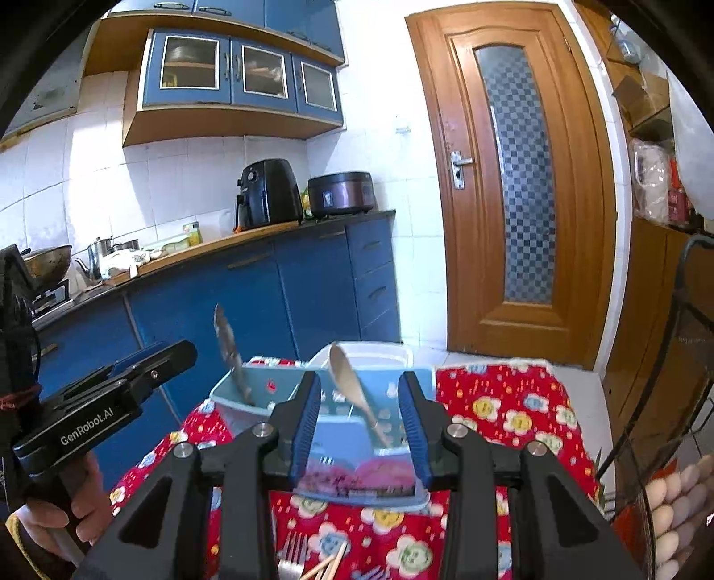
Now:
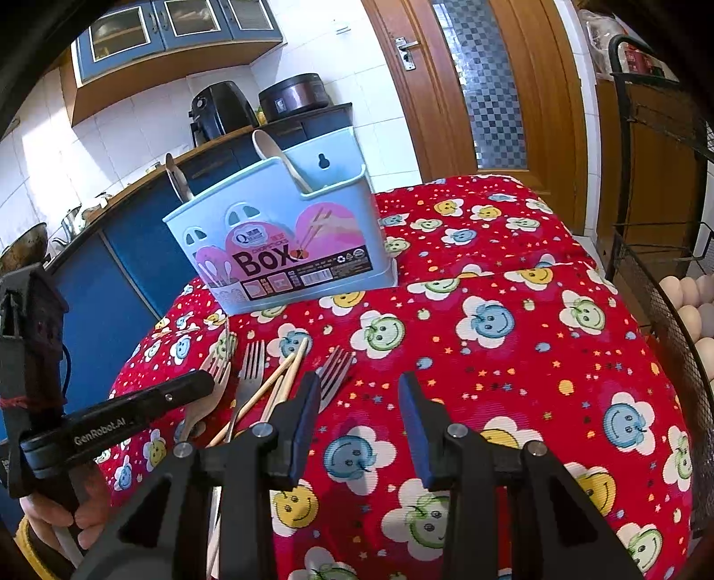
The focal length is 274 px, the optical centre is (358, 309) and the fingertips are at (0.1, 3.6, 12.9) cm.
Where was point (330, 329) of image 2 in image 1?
[369, 541]
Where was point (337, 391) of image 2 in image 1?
out of view
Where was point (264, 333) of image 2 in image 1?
[306, 527]
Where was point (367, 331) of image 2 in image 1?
[401, 552]
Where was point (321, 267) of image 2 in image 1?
[370, 490]
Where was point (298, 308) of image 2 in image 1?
[339, 512]
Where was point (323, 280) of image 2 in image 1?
[368, 496]
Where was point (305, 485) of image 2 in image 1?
out of view
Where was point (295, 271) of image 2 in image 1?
[345, 488]
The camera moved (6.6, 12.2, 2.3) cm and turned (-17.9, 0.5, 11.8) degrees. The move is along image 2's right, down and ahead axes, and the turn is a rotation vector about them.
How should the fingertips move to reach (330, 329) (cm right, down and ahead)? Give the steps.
Same point in image 1: (369, 541)
Lens distortion: too large to triangulate
Depth ≈ 21.2 cm
Right of the camera = (x − centre x) × depth ÷ focal length = (330 − 358) × 21.2 ÷ 274 = -2.2 cm
Down from the camera = (y − centre y) × depth ÷ focal length = (329 − 309) × 21.2 ÷ 274 = 1.5 cm
From the fingertips = (right, down, depth) − fingertips = (-2.2, 1.5, 21.2) − (0.1, 3.6, 12.9) = (-2.3, -2.1, 8.3) cm
Would the fingertips close on that exact spot? no
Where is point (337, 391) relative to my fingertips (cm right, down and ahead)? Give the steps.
Same point in image 1: out of view, so can't triangulate
Depth ≈ 16.9 cm
Right of the camera = (x − centre x) × depth ÷ focal length = (337 − 358) × 16.9 ÷ 274 = -1.3 cm
Down from the camera = (y − centre y) × depth ÷ focal length = (391 − 309) × 16.9 ÷ 274 = 5.1 cm
From the fingertips = (right, down, depth) − fingertips = (-1.3, 5.1, 16.9) − (0.1, 3.6, 12.9) = (-1.4, 1.5, 4.0) cm
Would the fingertips close on that exact spot? no
